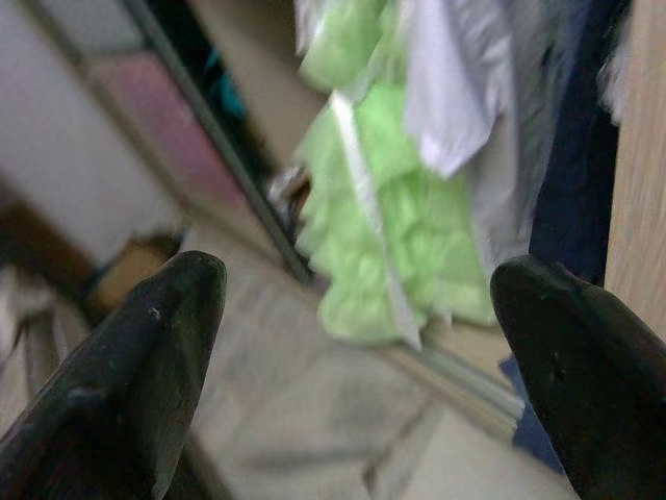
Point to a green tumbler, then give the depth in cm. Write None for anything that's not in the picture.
None
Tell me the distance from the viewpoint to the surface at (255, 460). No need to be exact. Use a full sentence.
The image puts the surface at (255, 460) at a depth of 90 cm.
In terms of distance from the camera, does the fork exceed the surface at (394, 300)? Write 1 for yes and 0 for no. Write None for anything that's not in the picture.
None
